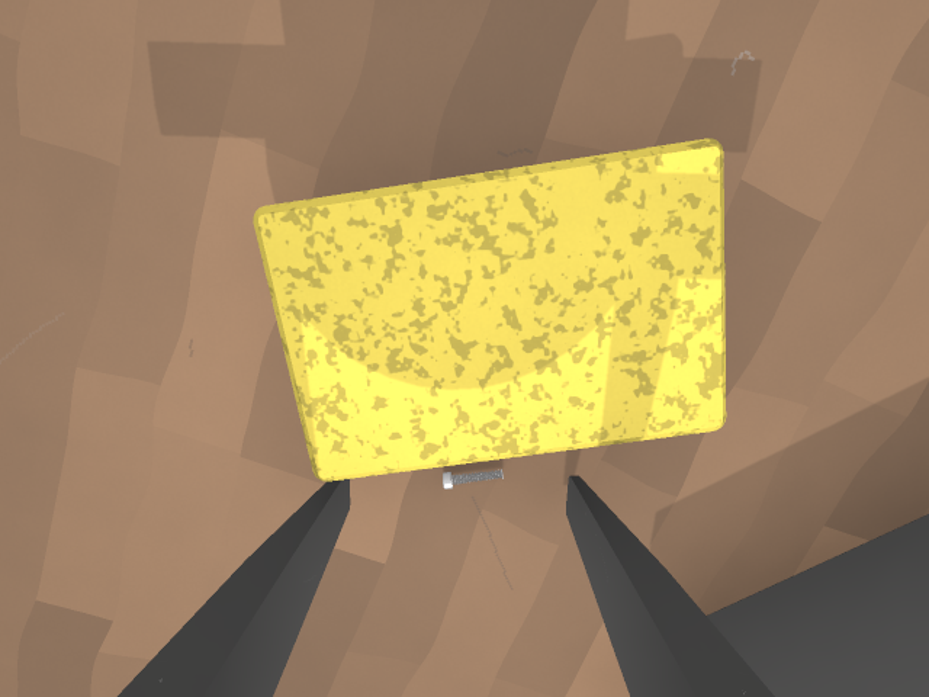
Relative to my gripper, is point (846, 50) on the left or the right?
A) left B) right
B)
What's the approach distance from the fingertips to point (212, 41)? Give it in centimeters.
0.6 cm
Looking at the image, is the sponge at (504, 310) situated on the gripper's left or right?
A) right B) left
A)
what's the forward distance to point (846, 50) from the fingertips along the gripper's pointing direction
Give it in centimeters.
0.6 cm
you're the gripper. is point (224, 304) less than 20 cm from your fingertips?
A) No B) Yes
B)
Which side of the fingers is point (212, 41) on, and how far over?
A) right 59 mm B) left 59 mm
B)
